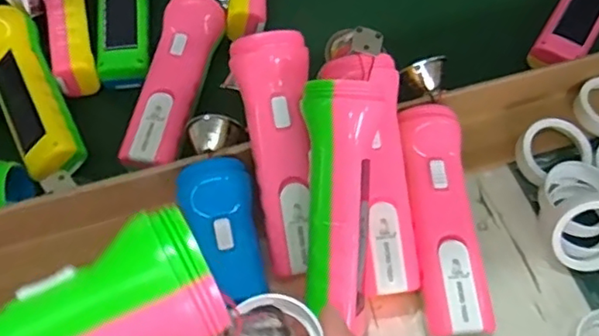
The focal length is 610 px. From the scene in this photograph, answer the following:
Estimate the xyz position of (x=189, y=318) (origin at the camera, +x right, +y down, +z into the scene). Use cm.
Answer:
(-3.8, 5.2, 21.1)

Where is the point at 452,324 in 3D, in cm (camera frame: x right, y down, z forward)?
(9.5, 9.7, 37.5)

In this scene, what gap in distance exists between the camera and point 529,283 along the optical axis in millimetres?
421

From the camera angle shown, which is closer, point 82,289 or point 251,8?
point 82,289

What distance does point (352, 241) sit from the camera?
1.176ft

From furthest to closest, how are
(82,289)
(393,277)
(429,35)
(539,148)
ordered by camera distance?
(429,35), (539,148), (393,277), (82,289)

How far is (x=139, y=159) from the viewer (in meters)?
0.449

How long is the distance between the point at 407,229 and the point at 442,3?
0.861ft

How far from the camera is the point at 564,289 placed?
0.416 m

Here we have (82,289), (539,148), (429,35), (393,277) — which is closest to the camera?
(82,289)

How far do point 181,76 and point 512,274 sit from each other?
0.291 meters

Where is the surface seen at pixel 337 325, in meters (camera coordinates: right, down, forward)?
(0.019, 0.078, 0.301)

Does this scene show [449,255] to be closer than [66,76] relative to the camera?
Yes

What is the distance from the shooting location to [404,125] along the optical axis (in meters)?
0.428

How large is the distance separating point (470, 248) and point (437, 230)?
0.95 inches

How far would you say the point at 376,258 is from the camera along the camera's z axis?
0.388 metres

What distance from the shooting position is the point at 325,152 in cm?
35.6

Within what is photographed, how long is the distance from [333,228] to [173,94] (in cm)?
19.1

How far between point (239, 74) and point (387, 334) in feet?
0.642

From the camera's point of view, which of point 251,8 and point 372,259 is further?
point 251,8

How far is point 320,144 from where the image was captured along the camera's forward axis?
35.7cm

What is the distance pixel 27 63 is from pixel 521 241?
402mm

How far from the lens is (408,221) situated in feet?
1.316
